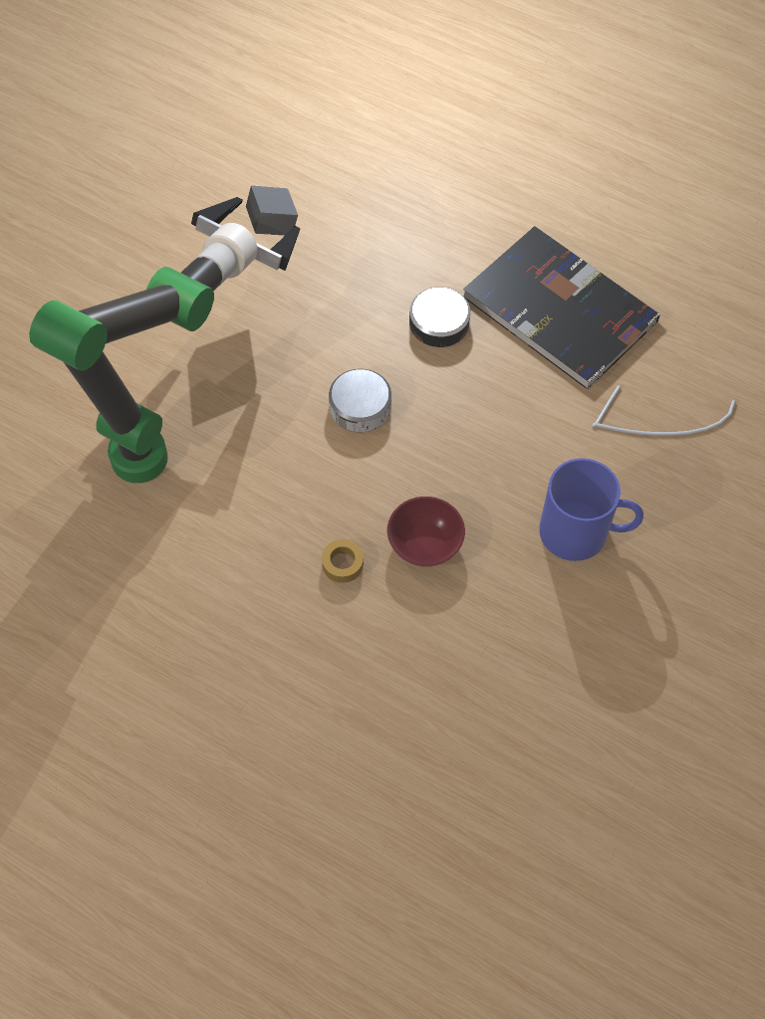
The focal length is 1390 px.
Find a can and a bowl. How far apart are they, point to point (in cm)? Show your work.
Can: pixel (360, 400), depth ≈ 186.9 cm
Bowl: pixel (425, 530), depth ≈ 181.1 cm
Difference in the image plane ≈ 19.4 cm
Depth difference = 186.9 - 181.1 = 5.8 cm
Total distance = sqrt(difference in the image plane^2 + depth difference^2) = sqrt(19.4^2 + 5.8^2) = 20.2 cm
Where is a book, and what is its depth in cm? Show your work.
Pixel: (561, 306)
Opposite edges: (498, 259), (624, 352)
Span in the image = sqrt((624 - 498)^2 + (352 - 259)^2) = 157 px
True span ≈ 23.3 cm
Depth = focal length * true span / span in the image = 1390 * 23.3 / 157 = 206.3 cm
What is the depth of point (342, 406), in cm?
186.4
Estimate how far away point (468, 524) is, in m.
1.820
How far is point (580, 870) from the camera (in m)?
1.607
